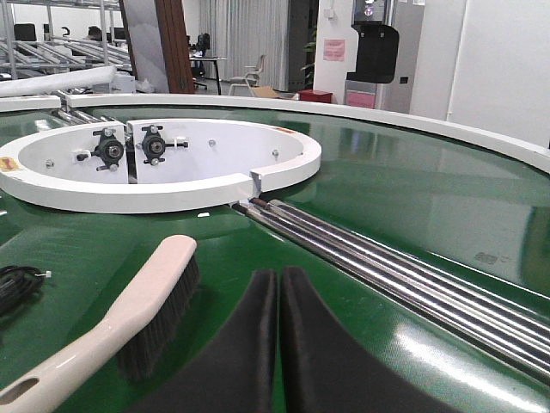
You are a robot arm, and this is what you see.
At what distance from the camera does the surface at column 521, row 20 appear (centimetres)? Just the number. 299.9
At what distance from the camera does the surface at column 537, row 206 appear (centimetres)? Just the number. 72.6
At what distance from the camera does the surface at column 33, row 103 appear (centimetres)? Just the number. 139.7
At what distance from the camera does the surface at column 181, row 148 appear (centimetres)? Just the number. 115.0
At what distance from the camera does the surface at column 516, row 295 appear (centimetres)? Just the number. 46.0
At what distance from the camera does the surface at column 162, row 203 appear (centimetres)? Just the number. 62.2
